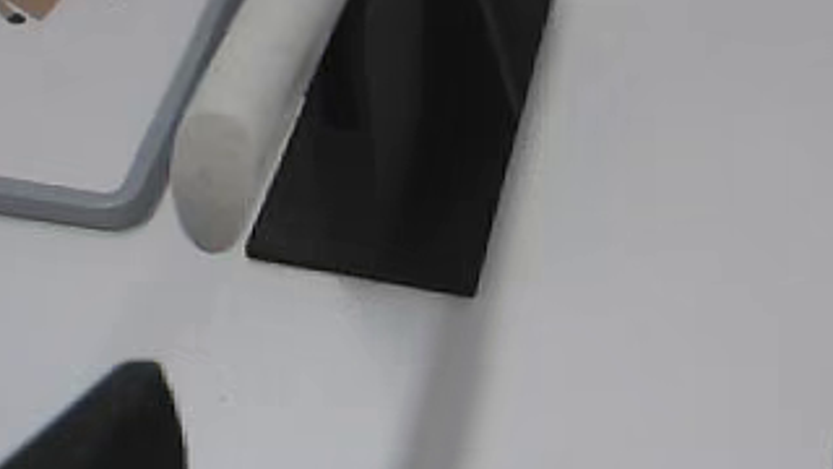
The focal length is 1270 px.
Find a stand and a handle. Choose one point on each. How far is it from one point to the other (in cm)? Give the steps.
Stand: pixel (415, 108), depth ≈ 42.3 cm
Handle: pixel (290, 56), depth ≈ 28.5 cm
Difference across the image ≈ 1.5 cm
Depth difference = 42.3 − 28.5 = 13.8 cm
Total distance = √(difference across the image² + depth difference²) = √(1.5² + 13.8²) = 13.9 cm
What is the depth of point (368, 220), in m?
0.40
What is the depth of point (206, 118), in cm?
27.0
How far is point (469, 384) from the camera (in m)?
0.40
